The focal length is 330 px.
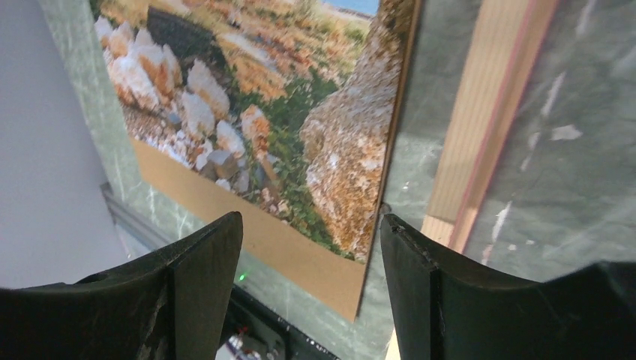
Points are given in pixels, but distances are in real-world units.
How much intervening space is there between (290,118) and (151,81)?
0.164 m

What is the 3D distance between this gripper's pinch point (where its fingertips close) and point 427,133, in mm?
70

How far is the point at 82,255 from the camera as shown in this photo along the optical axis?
0.530m

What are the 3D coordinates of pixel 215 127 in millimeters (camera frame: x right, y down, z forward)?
(-85, -40, 256)

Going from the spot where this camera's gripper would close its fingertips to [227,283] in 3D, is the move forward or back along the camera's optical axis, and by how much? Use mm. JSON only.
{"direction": "back", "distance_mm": 22}

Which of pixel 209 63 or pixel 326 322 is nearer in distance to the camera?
pixel 209 63

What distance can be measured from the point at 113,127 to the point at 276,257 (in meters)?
0.274

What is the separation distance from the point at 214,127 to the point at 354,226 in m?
0.136

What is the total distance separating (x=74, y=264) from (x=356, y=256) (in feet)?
1.743

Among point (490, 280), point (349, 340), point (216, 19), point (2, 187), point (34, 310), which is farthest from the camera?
point (2, 187)

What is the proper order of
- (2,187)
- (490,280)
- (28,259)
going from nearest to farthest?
(490,280) < (2,187) < (28,259)

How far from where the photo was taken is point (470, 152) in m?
0.149

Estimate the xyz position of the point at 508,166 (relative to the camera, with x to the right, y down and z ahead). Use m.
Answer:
(0.081, -0.005, 0.142)

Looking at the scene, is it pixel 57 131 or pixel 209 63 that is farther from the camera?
pixel 57 131

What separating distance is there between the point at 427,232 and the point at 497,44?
0.100 m

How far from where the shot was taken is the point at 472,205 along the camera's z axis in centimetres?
16.0

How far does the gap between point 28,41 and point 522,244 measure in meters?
0.529

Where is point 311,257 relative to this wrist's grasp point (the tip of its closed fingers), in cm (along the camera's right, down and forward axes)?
(-0.4, 4.2, 10.3)

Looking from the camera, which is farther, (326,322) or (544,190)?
(326,322)

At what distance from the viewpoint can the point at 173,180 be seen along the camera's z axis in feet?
1.132

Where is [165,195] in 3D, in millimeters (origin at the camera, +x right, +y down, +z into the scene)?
(-188, 20, 385)

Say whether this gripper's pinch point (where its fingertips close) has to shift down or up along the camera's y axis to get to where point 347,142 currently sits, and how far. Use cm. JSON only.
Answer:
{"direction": "up", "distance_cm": 3.9}

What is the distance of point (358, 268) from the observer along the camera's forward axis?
0.735 feet

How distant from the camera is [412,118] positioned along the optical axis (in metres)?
0.159

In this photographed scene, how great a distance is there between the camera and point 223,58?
0.714ft

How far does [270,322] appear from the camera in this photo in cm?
34.8

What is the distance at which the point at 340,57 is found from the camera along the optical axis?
16.5 cm
